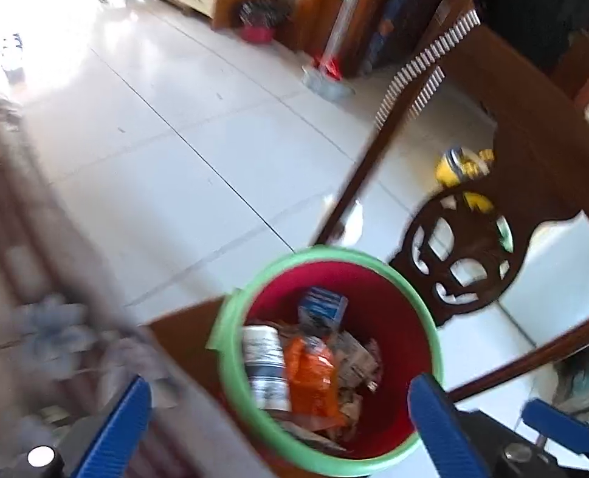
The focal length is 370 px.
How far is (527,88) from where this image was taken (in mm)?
344

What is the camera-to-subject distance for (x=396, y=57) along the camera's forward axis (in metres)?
2.423

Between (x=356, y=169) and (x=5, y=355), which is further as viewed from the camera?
(x=356, y=169)

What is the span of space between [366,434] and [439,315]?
0.205 meters

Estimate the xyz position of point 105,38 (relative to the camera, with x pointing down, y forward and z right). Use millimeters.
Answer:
(-1298, 1893, -1158)

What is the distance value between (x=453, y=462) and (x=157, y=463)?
0.627 feet

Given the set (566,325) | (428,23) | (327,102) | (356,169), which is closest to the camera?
(356,169)

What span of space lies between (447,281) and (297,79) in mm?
1813

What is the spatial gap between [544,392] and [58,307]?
1741mm

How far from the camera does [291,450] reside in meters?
0.277

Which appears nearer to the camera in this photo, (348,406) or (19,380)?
(19,380)

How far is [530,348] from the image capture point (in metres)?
1.360

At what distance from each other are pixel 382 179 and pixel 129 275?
1153 millimetres

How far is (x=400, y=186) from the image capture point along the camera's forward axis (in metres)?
1.682

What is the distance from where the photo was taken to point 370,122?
192.6 cm

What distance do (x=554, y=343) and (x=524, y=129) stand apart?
0.845 feet

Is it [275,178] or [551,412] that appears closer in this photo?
[551,412]

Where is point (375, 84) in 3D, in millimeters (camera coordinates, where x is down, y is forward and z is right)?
(-1000, 2230, 519)

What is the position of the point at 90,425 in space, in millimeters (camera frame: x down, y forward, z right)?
(46, 76, -52)

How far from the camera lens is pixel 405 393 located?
422 mm

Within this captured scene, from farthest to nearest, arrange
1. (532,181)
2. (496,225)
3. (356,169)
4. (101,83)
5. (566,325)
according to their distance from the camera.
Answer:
(101,83), (566,325), (356,169), (496,225), (532,181)

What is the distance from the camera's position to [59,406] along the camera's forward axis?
19.2 cm

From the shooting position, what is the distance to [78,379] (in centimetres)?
20.7
